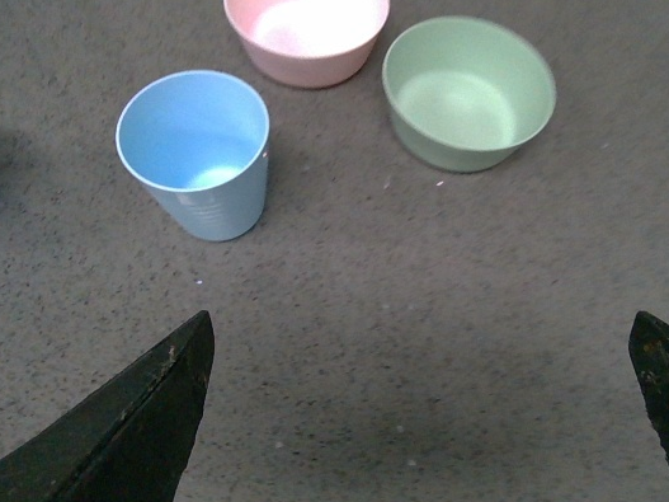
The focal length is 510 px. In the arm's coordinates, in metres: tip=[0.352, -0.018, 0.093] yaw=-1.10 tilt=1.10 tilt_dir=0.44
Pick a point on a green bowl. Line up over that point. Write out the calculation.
Green bowl: at (470, 90)
Going straight down, the gripper lands at: (358, 456)
Error right in the picture ≈ 0.081 m
Error up in the picture ≈ 0.260 m
Picture right, in the arm's axes = (cos(yaw), sin(yaw)) = (cos(-1.10), sin(-1.10)) = (0.454, -0.891)
Picture up, in the arm's axes = (-sin(yaw), cos(yaw)) = (0.891, 0.454)
Move = error right × picture right + error up × picture up = 0.081 × (0.454, -0.891) + 0.260 × (0.891, 0.454) = (0.268, 0.046) m
Goal = tip + move = (0.352, -0.018) + (0.268, 0.046) = (0.620, 0.028) m
Distance to move = √(0.268² + 0.046²) = 0.272 m
Already lined up (within 0.02 m)? 0.272 ≥ 0.02, so no
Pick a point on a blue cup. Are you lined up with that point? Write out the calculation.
Blue cup: at (194, 130)
Going straight down, the gripper lands at: (358, 456)
Error right in the picture ≈ -0.106 m
Error up in the picture ≈ 0.168 m
Picture right, in the arm's axes = (cos(yaw), sin(yaw)) = (cos(-1.10), sin(-1.10)) = (0.454, -0.891)
Picture up, in the arm's axes = (-sin(yaw), cos(yaw)) = (0.891, 0.454)
Move = error right × picture right + error up × picture up = -0.106 × (0.454, -0.891) + 0.168 × (0.891, 0.454) = (0.102, 0.171) m
Goal = tip + move = (0.352, -0.018) + (0.102, 0.171) = (0.454, 0.153) m
Distance to move = √(0.102² + 0.171²) = 0.199 m
Lined up (within 0.02 m)? 0.199 ≥ 0.02, so no
